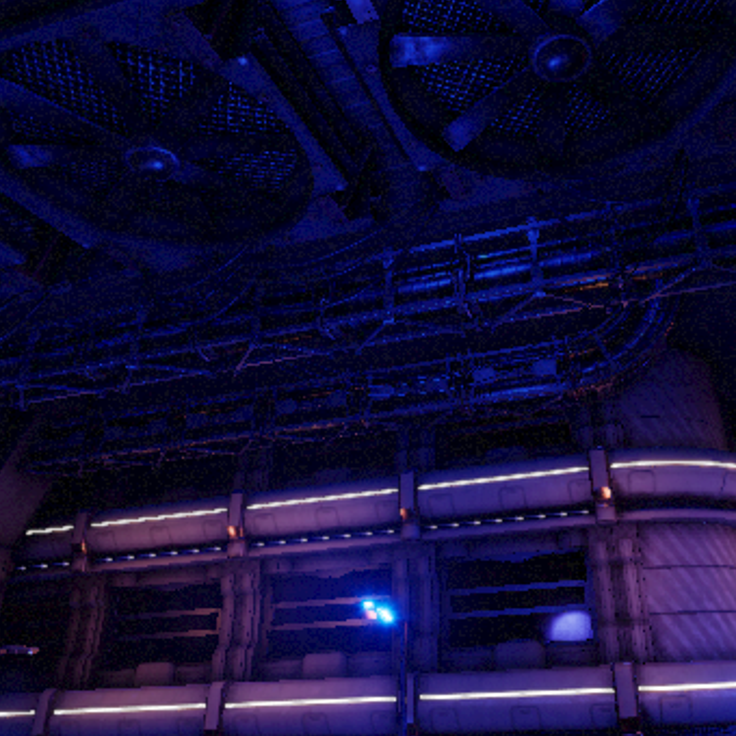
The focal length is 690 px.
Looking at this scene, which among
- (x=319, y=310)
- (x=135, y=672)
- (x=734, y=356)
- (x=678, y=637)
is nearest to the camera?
(x=319, y=310)

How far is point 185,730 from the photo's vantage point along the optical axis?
18050 mm

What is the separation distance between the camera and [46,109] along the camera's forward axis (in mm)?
9905

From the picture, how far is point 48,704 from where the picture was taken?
1975 cm

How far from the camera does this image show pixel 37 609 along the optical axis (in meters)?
22.9

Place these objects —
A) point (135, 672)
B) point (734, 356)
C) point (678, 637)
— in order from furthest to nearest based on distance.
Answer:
point (135, 672)
point (734, 356)
point (678, 637)

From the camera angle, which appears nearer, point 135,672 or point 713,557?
point 713,557

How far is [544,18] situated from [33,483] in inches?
723

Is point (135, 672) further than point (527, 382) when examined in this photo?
Yes

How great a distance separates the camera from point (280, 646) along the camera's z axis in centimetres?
1906

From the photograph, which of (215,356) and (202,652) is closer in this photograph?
(215,356)

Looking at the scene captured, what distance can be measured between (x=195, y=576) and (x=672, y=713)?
514 inches

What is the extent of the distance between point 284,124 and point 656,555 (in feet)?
40.8

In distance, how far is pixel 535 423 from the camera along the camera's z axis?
18171 millimetres

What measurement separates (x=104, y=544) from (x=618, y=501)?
14349 mm

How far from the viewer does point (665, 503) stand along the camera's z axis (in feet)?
51.0

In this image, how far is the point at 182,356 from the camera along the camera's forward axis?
13.4 meters

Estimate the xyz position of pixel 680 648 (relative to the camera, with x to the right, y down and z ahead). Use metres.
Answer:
(6.99, 6.23, 14.79)

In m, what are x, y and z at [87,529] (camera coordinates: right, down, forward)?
(-7.74, 4.53, 21.51)

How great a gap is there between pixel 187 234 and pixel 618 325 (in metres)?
8.95

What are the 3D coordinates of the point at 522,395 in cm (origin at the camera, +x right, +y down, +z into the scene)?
(342, 58, 1475)

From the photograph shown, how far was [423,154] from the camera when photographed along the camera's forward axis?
32.7 ft

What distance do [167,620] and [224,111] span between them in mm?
15413
